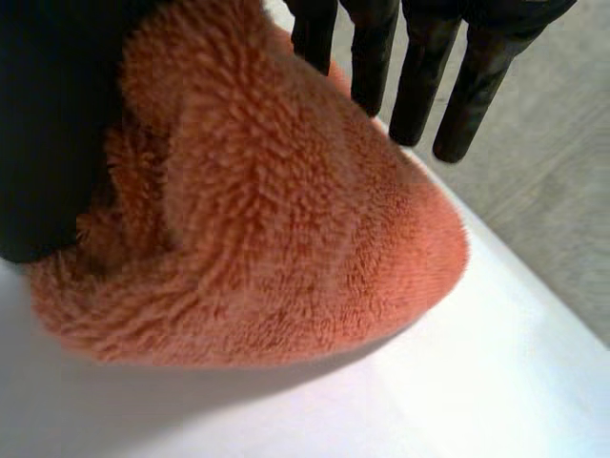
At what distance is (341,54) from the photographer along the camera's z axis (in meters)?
0.812

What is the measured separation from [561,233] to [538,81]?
24.0 cm

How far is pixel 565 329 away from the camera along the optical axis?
421 millimetres

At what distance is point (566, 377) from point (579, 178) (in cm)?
38.0

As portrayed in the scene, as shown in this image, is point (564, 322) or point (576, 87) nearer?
point (564, 322)

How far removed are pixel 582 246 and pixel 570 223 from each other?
3.7 centimetres

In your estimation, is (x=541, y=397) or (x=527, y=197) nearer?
(x=541, y=397)

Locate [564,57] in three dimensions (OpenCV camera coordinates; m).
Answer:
(0.399, -0.255, 0.564)

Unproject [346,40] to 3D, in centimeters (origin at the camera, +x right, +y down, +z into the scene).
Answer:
(9.6, -40.0, 80.6)

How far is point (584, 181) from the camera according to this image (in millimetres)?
547

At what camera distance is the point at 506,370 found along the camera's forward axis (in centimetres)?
22.7

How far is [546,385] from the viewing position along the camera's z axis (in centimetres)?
25.0

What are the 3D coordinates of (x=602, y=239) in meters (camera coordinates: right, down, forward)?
(0.432, 0.019, 0.533)

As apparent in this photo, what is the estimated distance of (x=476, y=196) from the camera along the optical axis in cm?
64.0

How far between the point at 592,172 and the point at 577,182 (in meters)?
0.023

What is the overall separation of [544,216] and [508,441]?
0.506m

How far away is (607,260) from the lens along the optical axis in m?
0.529

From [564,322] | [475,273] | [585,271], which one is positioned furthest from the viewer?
[585,271]

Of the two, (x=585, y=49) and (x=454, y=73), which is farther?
(x=454, y=73)

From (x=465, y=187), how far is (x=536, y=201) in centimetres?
11.0

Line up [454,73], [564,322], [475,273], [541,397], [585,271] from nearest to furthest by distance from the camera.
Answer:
[541,397] → [475,273] → [564,322] → [585,271] → [454,73]

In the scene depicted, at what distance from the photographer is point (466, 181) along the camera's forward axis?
65.0 centimetres

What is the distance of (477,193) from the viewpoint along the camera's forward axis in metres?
0.638
